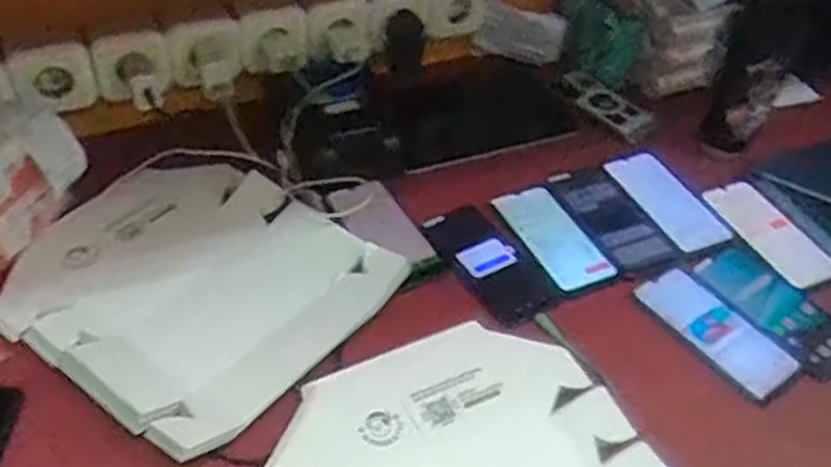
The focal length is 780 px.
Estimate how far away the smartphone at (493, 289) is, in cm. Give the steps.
Edge pixels: (448, 213), (534, 315)
Physical size across the line of sight ≈ 14.2 cm
Size in pixels = sqrt((534 - 448)^2 + (315 - 213)^2) = 133 px
Depth = focal length * physical size / size in pixels = 780 * 14.2 / 133 = 83.3 cm
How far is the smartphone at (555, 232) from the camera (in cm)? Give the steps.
Edge pixels: (513, 193), (593, 284)
Physical size across the line of sight ≈ 13.4 cm
Size in pixels = sqrt((593 - 513)^2 + (284 - 193)^2) = 121 px
Depth = focal length * physical size / size in pixels = 780 * 13.4 / 121 = 86.4 cm
